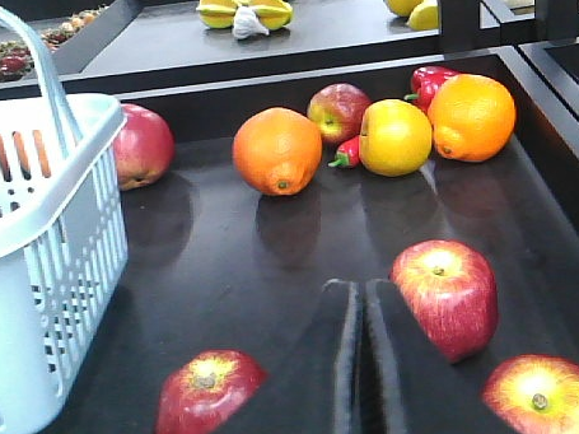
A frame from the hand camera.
What lateral correction lines the TCP up with the apple at (547, 397)? Roughly is fine.

0.09 meters right

Estimate how much forward motion is left before the fingertips draw level with the apple at (547, 397). Roughly is fine.

~0.15 meters

Is the basket at (41, 247) leftwards compared to the claw? Write 1 for yes and 0 for no.

1

Moving forward 0.1 meters along where it's aimed, does the hand stay short of the basket at (41, 247)? Write 1 for yes and 0 for no.

1

